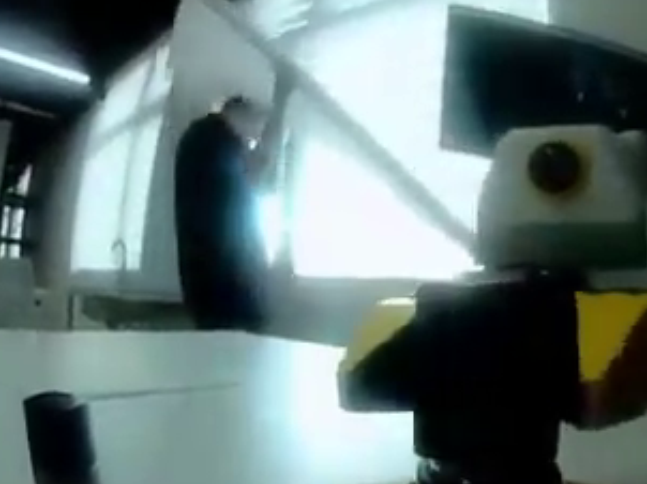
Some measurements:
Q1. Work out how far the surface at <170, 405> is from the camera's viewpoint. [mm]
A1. It's about 464 mm away.

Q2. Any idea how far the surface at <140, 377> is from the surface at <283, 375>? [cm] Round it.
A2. It's about 23 cm.

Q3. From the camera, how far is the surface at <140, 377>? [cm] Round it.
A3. Roughly 59 cm from the viewpoint.

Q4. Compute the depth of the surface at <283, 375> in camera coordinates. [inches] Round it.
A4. Roughly 27 in from the viewpoint.

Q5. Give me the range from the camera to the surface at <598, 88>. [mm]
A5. Close to 932 mm.

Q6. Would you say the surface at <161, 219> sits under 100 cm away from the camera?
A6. no

